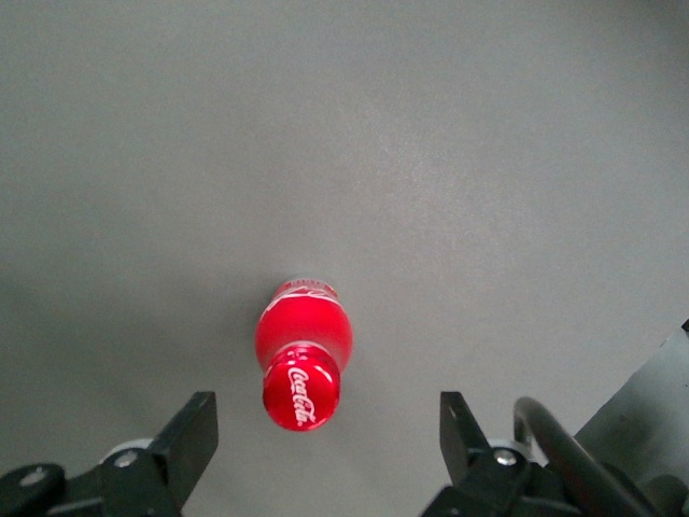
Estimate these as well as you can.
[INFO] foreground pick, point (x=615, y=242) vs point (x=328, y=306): point (x=328, y=306)
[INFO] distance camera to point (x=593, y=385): 0.36 meters
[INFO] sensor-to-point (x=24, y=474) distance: 0.09 meters
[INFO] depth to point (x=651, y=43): 0.35 meters
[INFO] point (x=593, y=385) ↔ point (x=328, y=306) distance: 0.29 meters
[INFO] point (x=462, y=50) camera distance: 0.33 meters
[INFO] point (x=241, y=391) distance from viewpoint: 0.32 meters
